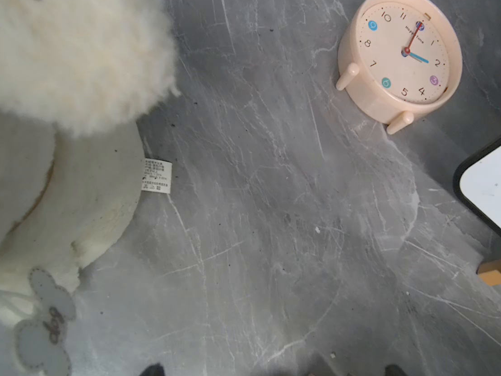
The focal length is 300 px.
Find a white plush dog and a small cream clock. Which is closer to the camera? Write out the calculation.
White plush dog: pixel (17, 46), depth ≈ 6.4 cm
Small cream clock: pixel (399, 50), depth ≈ 30.4 cm
Compare the depths: 6.4 < 30.4
Closer: white plush dog
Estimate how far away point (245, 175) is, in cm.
27.4
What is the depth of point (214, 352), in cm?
24.1
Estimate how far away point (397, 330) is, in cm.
28.5
